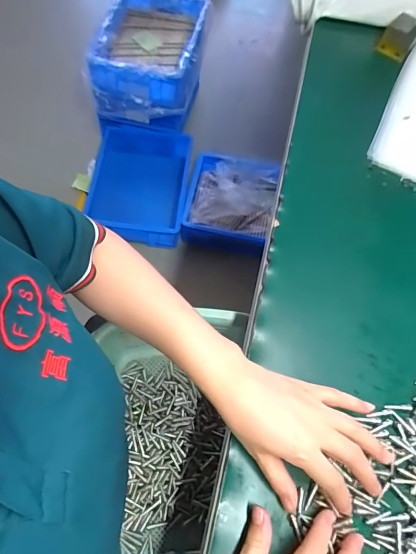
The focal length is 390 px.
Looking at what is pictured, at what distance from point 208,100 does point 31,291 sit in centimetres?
173.9

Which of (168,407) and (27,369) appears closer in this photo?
(27,369)

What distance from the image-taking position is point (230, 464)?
0.35 m

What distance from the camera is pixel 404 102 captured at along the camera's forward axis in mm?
555

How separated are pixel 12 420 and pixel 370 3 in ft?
2.35

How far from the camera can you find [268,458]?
32.6 cm

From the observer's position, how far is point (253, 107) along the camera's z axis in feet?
5.59

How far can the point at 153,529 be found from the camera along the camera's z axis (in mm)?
429

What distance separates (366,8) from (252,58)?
3.618 feet

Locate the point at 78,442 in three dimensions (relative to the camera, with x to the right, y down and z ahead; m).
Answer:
(-0.079, 0.101, 0.226)

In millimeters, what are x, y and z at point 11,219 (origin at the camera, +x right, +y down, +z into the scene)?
(-141, -41, 269)

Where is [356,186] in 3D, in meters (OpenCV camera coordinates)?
(0.178, -0.109, 0.516)

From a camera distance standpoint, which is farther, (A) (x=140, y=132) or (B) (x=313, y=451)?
(A) (x=140, y=132)

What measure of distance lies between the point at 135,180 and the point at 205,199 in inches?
14.44

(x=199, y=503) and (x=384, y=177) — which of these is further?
(x=384, y=177)

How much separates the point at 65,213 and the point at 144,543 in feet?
1.23

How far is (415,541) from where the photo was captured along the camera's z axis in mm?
330

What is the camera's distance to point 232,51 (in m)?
1.67

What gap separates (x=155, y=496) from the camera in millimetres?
437

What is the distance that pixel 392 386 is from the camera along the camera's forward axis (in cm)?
40.1

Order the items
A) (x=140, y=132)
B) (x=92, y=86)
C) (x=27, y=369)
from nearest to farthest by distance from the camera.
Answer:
(x=27, y=369) < (x=92, y=86) < (x=140, y=132)

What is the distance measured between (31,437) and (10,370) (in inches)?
1.54

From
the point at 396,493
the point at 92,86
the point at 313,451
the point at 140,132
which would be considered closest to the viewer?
the point at 313,451
